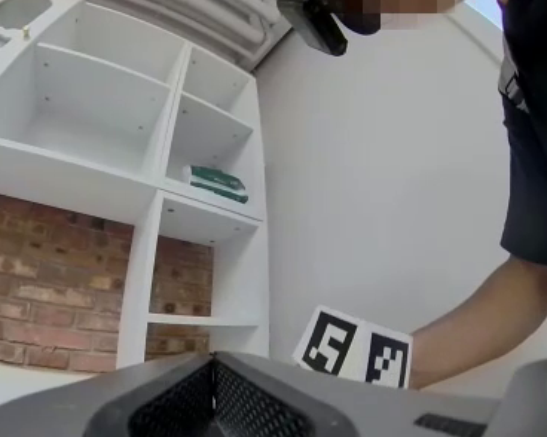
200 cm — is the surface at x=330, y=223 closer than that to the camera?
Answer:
yes
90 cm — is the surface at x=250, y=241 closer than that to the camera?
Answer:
yes
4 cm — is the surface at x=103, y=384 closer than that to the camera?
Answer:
no
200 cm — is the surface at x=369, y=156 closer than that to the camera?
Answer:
yes
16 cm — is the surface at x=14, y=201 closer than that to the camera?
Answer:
no
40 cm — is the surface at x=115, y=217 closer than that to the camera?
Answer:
no
